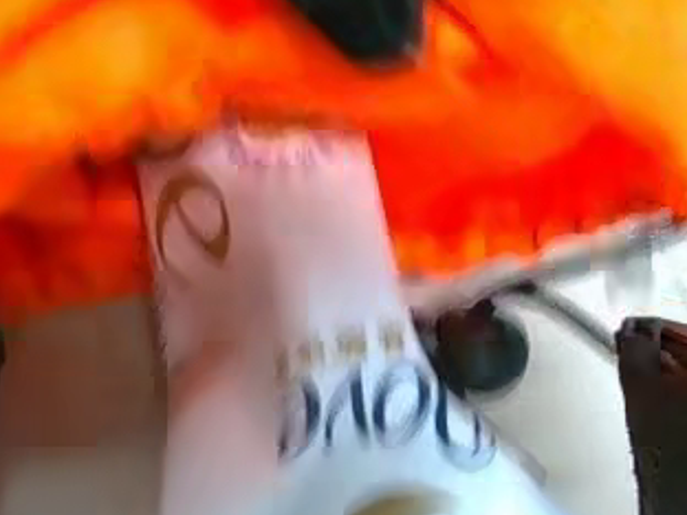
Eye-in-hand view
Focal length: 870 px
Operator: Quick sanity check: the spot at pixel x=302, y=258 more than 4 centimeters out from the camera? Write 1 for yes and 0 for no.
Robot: 1
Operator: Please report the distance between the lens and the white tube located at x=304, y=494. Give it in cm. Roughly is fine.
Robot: 8 centimeters
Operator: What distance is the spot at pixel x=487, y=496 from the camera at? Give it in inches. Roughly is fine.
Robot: 4 inches
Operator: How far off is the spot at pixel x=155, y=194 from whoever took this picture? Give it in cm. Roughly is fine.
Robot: 10 centimeters
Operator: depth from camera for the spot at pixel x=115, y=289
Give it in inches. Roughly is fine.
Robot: 4 inches
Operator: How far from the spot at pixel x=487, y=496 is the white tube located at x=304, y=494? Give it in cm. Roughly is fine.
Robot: 2 centimeters
